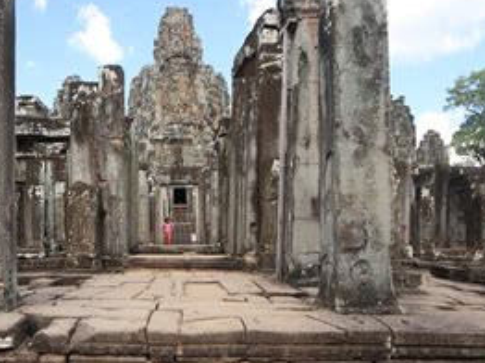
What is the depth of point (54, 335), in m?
3.816
